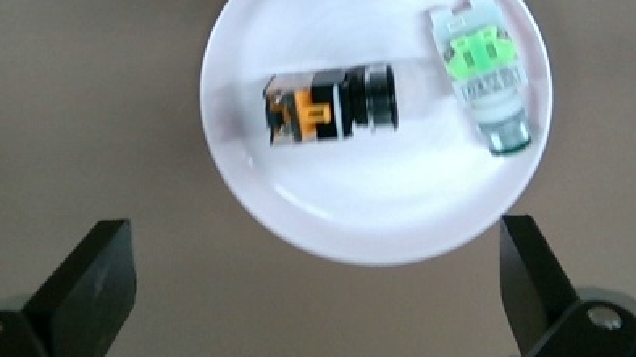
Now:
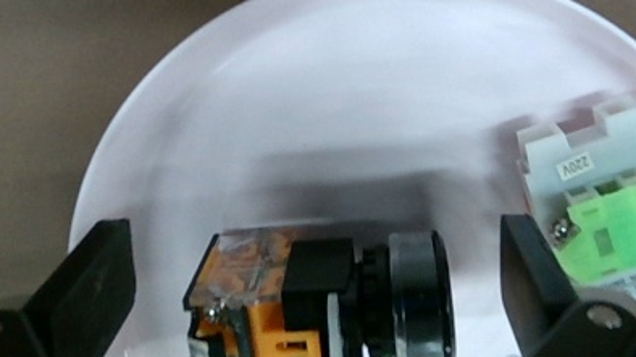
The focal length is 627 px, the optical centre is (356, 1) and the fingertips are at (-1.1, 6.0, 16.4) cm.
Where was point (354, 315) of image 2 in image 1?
[346, 96]
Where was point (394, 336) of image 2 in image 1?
[367, 113]
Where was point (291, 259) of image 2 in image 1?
[314, 76]
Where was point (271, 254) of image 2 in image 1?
[304, 77]
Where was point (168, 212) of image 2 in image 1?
[248, 67]
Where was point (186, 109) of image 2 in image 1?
[256, 10]
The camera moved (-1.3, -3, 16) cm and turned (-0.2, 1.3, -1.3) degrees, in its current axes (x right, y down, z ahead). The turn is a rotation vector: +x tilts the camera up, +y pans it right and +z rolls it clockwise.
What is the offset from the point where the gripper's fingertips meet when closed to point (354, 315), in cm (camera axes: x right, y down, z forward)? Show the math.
In image 1: (346, 96)
Lens distortion: small
With the camera's turn undone = (346, 96) rotated by (0.2, -1.3, 1.3) degrees = (330, 93)
Shift in y = 93 − 315 = -222 px
Pixels from centre = 93 − 1 = 92 px
Depth = (focal length × move down − pixels from centre × move ahead) / shift = (627 × (-3) − 92 × 16) / (-222) = (-1881 − 1472) / (-222) = -3353 / (-222) = 15.1 cm
Right of the camera = (x − centre x) × depth / focal length = (354 − 356) × 15.1 / 627 = 0.0 cm
Down from the camera = (y − centre y) × depth / focal length = (315 − 1) × 15.1 / 627 = 7.6 cm
From the fingertips = (right, down, depth) − fingertips = (0.0, 7.6, 15.1) − (-1.1, 6.0, 16.4) = (1.1, 1.6, -1.3) cm
Between the fingers? maybe
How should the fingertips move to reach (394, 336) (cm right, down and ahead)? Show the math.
In image 1: (367, 113)
Lens distortion: small
With the camera's turn undone = (367, 113) rotated by (0.2, -1.3, 1.3) degrees = (350, 111)
Shift in y = 111 − 336 = -225 px
Pixels from centre = 111 − 1 = 110 px
Depth = (focal length × move down − pixels from centre × move ahead) / shift = (627 × (-3) − 110 × 16) / (-225) = (-1881 − 1760) / (-225) = -3641 / (-225) = 16.2 cm
Right of the camera = (x − centre x) × depth / focal length = (394 − 356) × 16.2 / 627 = 1.0 cm
Down from the camera = (y − centre y) × depth / focal length = (336 − 1) × 16.2 / 627 = 8.7 cm
From the fingertips = (right, down, depth) − fingertips = (1.0, 8.7, 16.2) − (-1.1, 6.0, 16.4) = (2.1, 2.7, -0.2) cm
Between the fingers? no
